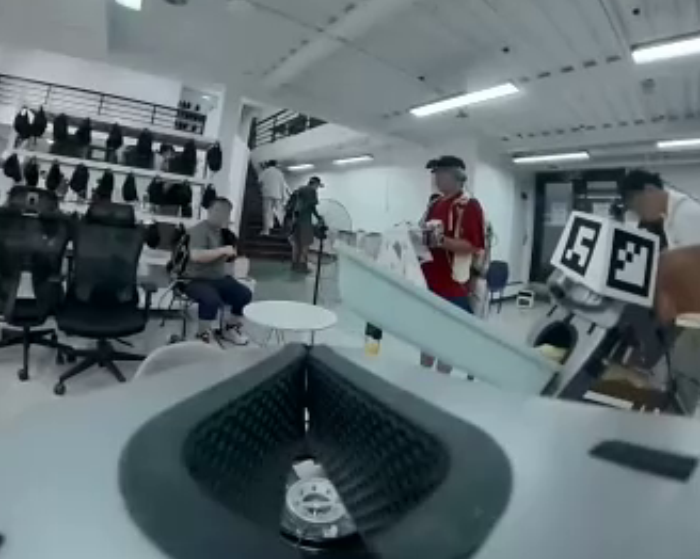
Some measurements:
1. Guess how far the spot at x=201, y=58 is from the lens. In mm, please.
2797 mm
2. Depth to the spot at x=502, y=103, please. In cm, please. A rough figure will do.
357 cm
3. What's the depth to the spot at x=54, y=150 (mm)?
1925 mm
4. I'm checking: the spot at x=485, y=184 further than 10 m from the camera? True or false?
false
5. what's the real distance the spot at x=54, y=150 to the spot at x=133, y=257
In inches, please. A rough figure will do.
54 in
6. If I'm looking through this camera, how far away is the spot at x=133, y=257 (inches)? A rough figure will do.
77 in
